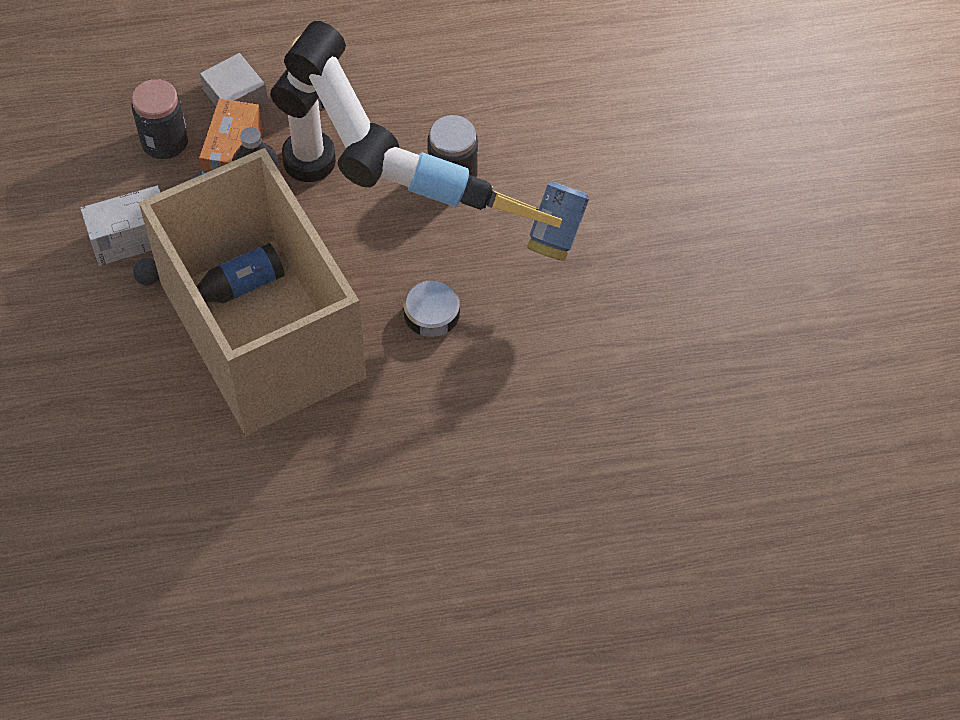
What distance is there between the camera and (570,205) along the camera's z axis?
2565mm

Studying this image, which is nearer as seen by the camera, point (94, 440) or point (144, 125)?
point (94, 440)

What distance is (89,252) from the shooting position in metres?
2.727

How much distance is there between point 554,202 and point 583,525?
47.3cm

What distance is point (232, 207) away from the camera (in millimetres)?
2613

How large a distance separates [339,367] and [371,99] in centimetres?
55.1

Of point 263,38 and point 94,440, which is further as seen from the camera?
point 263,38

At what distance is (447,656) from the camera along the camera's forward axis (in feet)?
7.880

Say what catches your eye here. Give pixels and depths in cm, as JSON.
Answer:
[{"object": "can", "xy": [431, 308], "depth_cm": 264.0}]

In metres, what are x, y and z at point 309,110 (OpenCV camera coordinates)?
(-0.257, -0.377, 2.646)

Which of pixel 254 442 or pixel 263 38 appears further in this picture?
pixel 263 38

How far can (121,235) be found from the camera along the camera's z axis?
266.9 cm

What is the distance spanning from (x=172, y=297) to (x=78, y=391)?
0.197 meters

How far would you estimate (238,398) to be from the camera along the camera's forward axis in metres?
2.472

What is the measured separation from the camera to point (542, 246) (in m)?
2.577

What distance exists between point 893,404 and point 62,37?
1.487m

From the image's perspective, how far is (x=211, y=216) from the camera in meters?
2.604

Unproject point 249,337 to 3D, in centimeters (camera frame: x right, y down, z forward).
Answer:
(-34.8, -3.4, 264.9)
